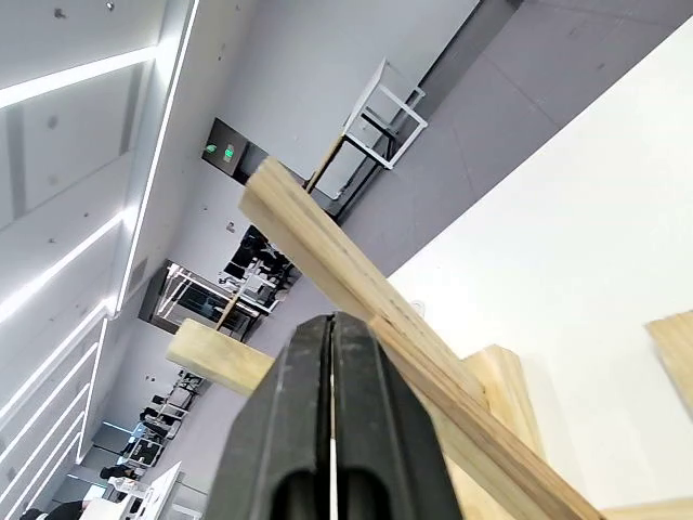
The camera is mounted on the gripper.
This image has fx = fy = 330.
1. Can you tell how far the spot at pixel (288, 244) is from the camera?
Its depth is about 5.8 inches.
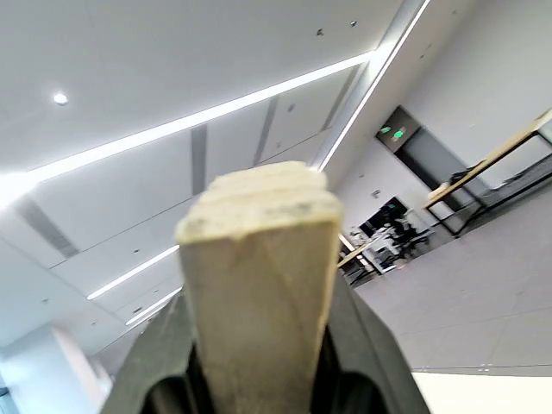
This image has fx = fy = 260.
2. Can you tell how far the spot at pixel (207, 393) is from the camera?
Its depth is about 2.4 inches.
